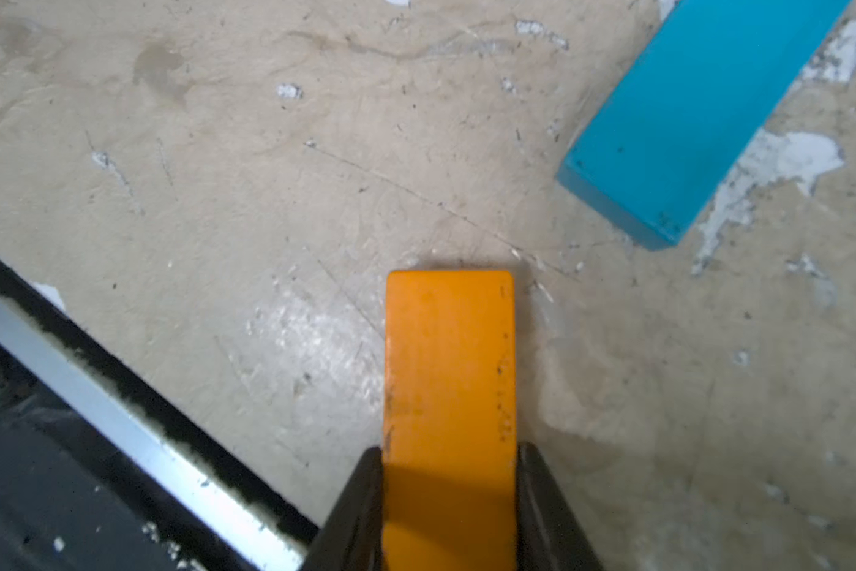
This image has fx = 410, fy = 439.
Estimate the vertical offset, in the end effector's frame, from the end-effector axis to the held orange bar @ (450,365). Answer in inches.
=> 1.0 in up
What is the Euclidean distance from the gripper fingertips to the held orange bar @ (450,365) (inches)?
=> 1.0 in
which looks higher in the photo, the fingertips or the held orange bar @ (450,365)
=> the held orange bar @ (450,365)
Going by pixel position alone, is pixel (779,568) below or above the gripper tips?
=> below
